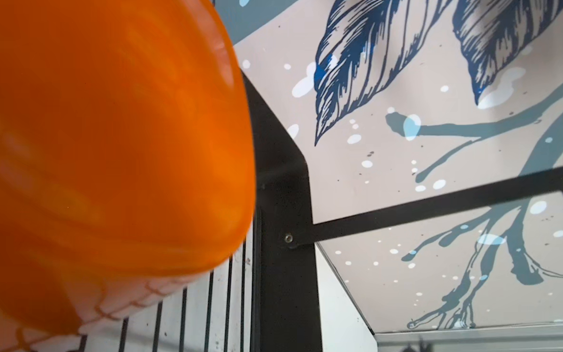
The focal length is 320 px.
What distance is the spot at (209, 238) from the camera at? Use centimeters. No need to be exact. 7 cm
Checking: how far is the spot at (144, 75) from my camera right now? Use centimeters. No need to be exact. 6 cm
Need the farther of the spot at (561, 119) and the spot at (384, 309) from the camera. the spot at (384, 309)
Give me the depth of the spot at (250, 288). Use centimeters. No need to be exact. 24 cm
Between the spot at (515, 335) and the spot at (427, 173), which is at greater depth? the spot at (515, 335)
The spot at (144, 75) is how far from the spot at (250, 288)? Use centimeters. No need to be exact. 20 cm
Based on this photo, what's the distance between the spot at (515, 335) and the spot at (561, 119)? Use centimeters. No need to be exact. 35 cm
